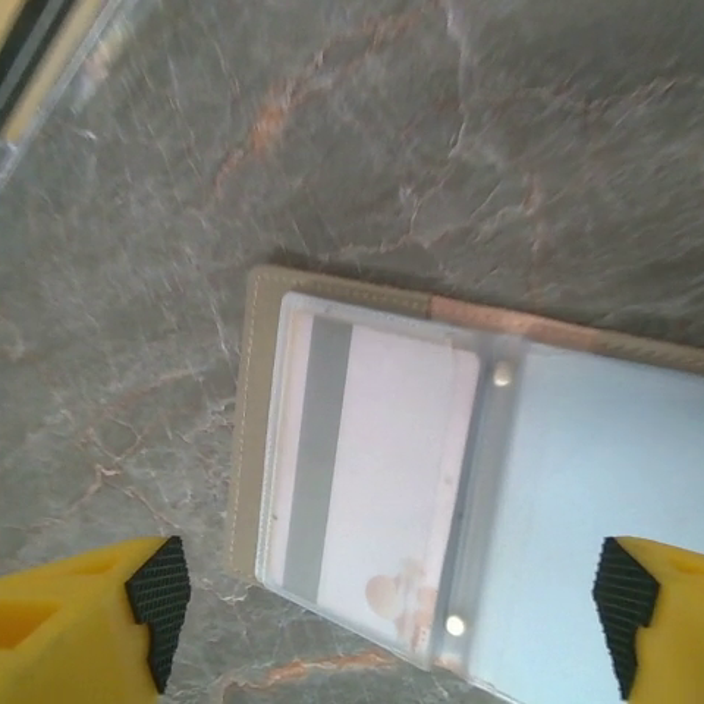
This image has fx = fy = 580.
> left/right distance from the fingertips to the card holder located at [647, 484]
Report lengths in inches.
Looks like 2.3 in right.
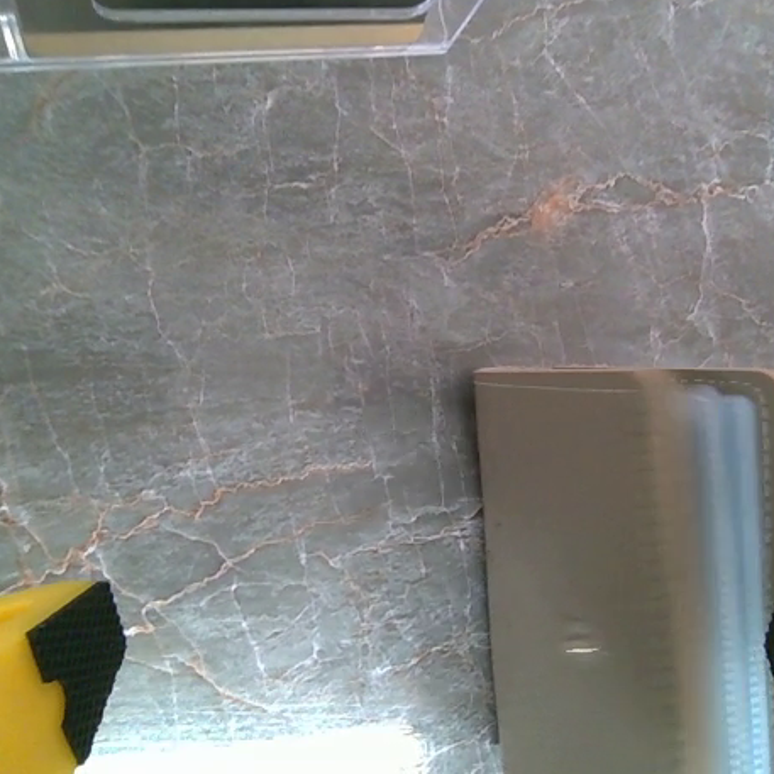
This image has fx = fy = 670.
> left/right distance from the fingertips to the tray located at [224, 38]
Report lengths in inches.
Looks like 1.9 in left.
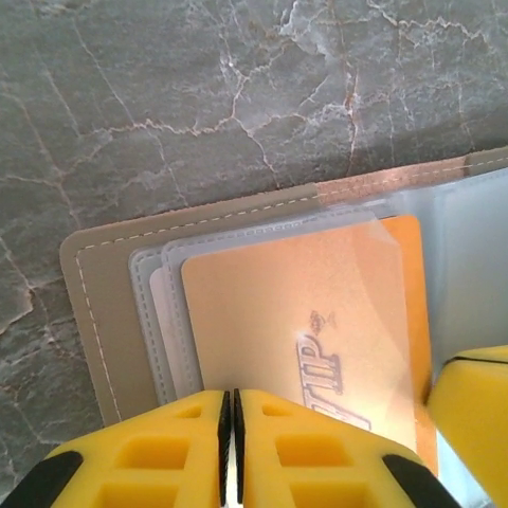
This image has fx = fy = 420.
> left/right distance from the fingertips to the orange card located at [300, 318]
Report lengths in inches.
Looks like 0.6 in right.
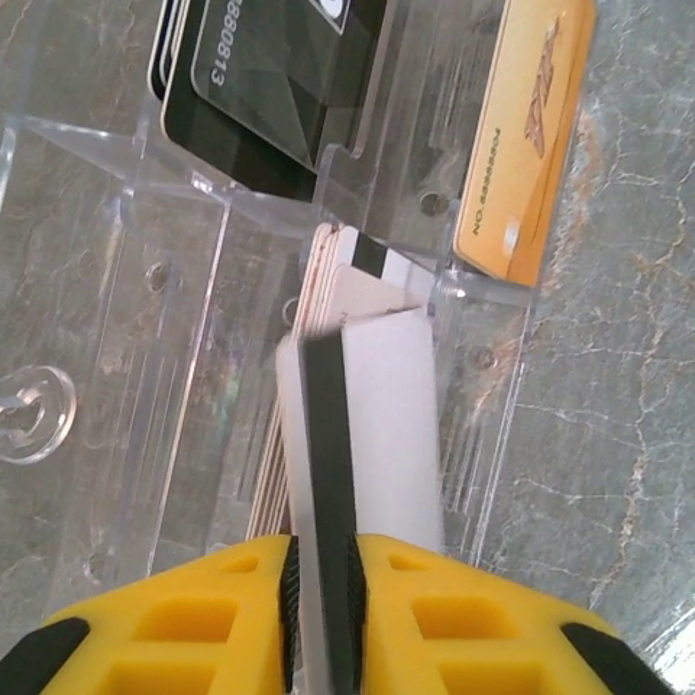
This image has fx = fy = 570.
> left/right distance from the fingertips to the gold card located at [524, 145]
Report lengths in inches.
Looks like 2.0 in right.
